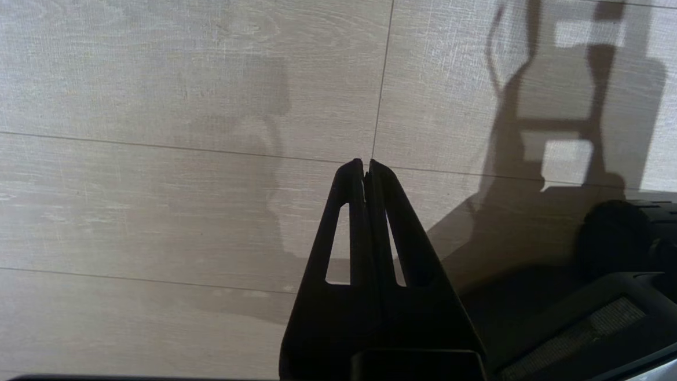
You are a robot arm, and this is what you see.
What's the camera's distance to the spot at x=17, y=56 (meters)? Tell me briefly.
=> The camera sees the spot at x=17, y=56 at a depth of 0.403 meters.
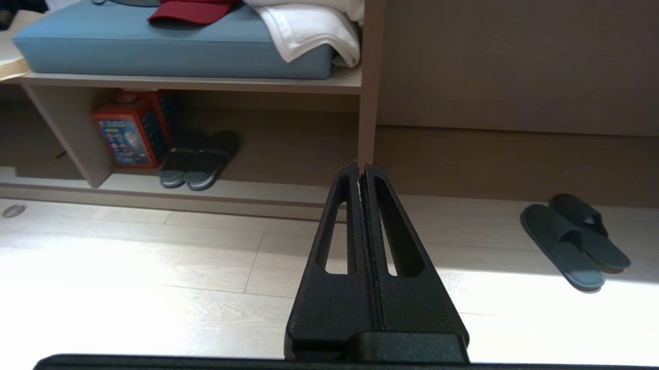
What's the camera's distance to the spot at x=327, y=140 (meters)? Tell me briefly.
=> The camera sees the spot at x=327, y=140 at a depth of 1.164 meters.
